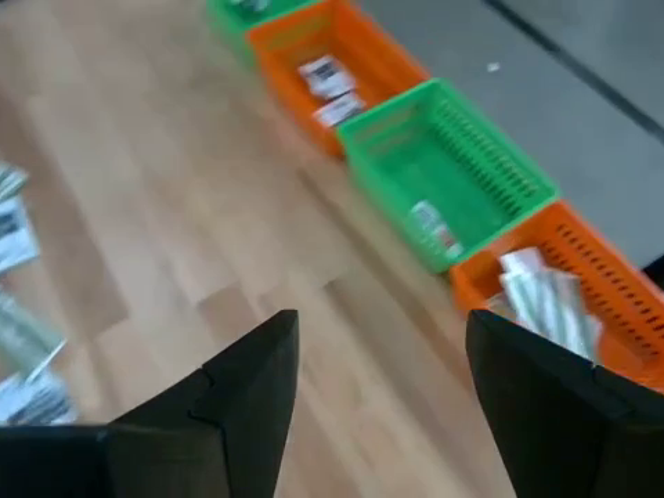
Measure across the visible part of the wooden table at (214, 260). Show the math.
Actual size ≈ 27.9 cm
Edge pixels: (71, 383), (332, 160)
Apparent size = √((332 - 71)² + (383 - 160)²) = 343 px
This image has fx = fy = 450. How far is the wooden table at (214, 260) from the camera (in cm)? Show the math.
Distance from the camera = focal length · actual size / apparent size = 450 · 27.9 / 343 = 36.6 cm
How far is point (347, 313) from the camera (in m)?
0.356
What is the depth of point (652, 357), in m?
0.330
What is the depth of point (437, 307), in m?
0.360
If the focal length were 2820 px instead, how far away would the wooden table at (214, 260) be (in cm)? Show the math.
Distance from the camera = focal length · actual size / apparent size = 2820 · 27.9 / 343 = 229.4 cm
